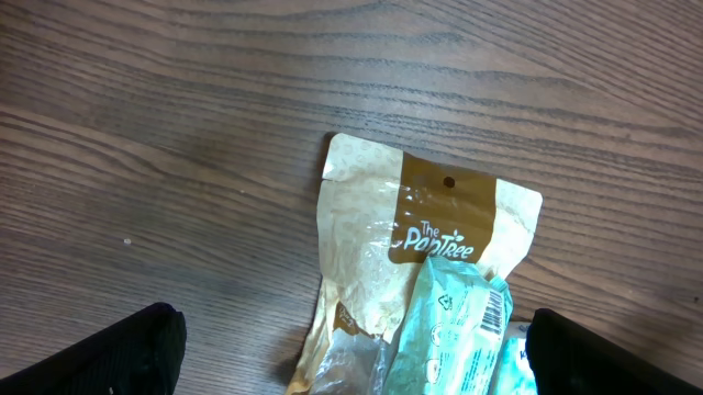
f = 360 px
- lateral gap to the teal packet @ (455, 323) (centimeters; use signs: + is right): 5.8
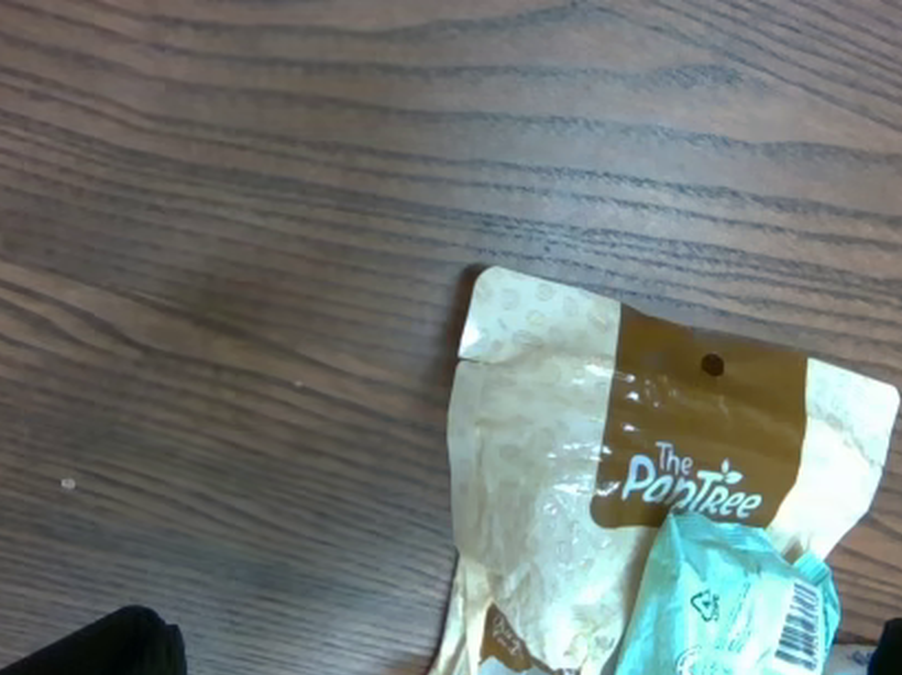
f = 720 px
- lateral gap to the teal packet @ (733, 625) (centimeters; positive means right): 6.1
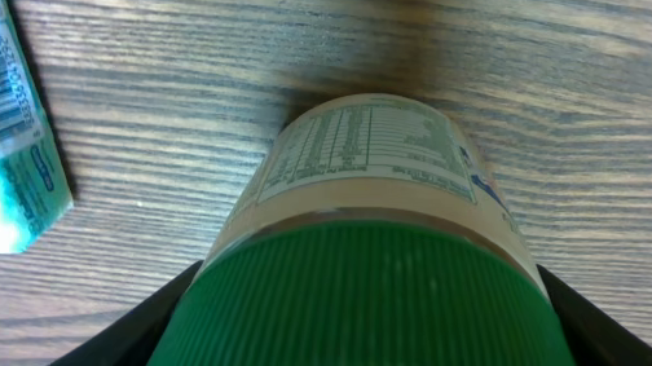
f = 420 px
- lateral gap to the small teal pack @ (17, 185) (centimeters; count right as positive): -9.6
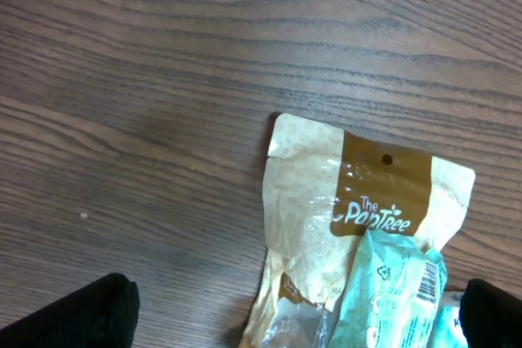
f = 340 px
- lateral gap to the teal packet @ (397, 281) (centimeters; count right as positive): 6.1
